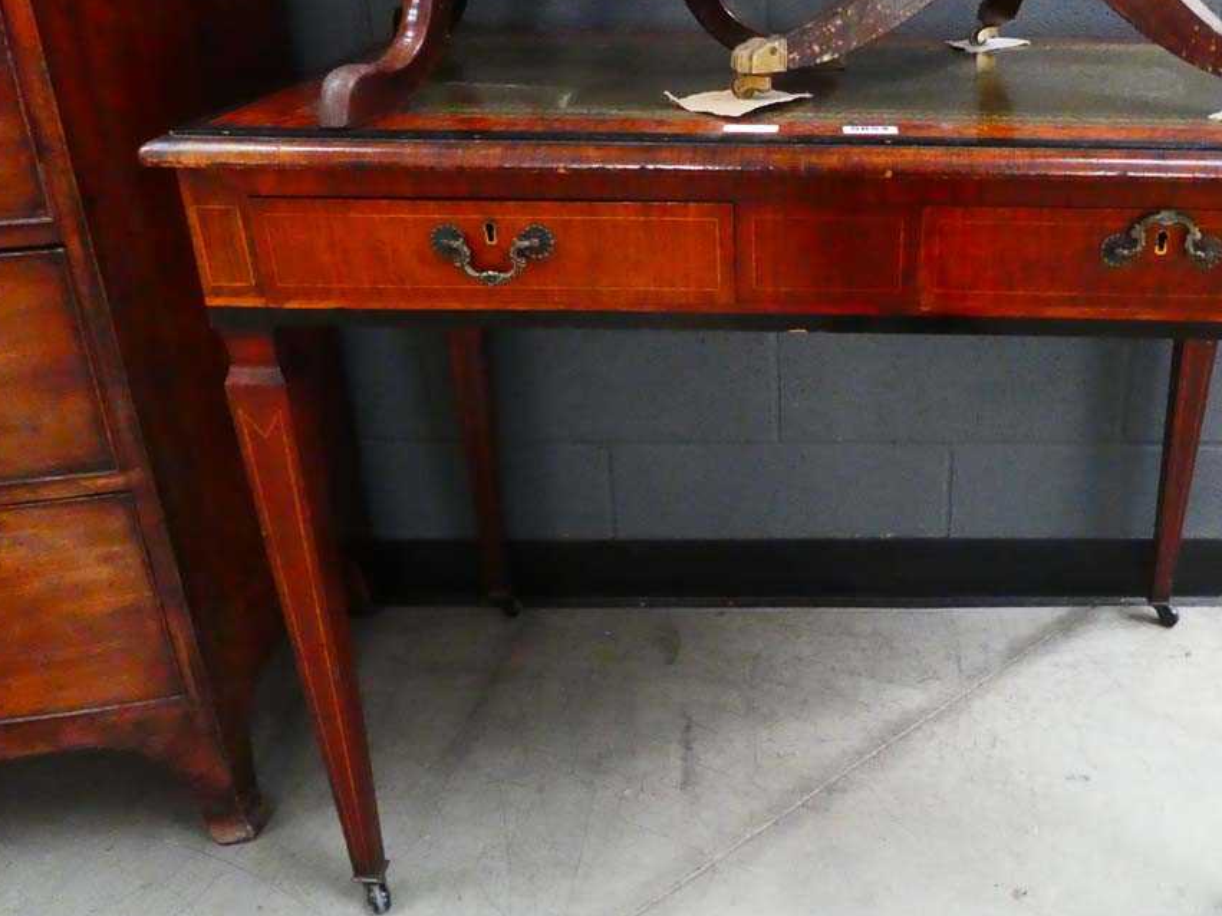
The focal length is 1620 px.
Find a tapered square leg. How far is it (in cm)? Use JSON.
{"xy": [308, 575], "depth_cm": 139.6}
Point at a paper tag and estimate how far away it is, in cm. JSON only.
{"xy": [733, 102], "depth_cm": 133.5}
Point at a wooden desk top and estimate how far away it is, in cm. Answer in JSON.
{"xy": [849, 94], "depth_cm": 141.3}
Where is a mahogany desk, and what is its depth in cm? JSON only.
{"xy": [837, 251], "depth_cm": 125.9}
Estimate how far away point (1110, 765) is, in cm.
175.9
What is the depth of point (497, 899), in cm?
157.3
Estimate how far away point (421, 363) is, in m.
1.94
